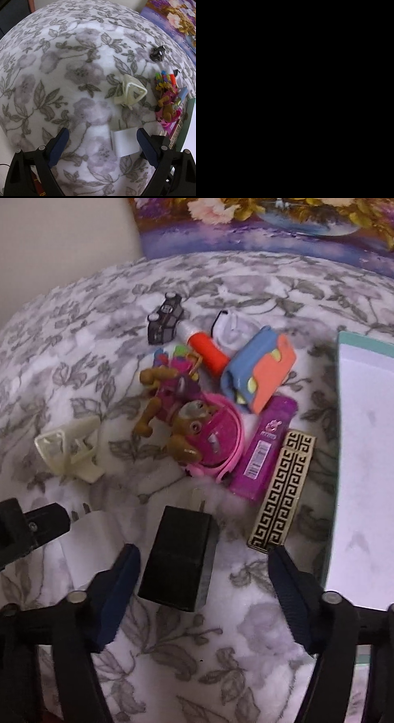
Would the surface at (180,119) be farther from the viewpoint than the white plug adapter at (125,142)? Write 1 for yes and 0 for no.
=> 1
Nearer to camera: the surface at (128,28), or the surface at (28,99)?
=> surface at (28,99)
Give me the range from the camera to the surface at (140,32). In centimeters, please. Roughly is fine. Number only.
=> 20
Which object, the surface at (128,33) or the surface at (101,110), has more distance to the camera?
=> surface at (128,33)
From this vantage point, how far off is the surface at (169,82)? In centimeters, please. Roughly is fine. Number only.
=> 15
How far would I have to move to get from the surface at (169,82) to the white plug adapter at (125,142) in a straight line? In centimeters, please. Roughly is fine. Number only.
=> 15
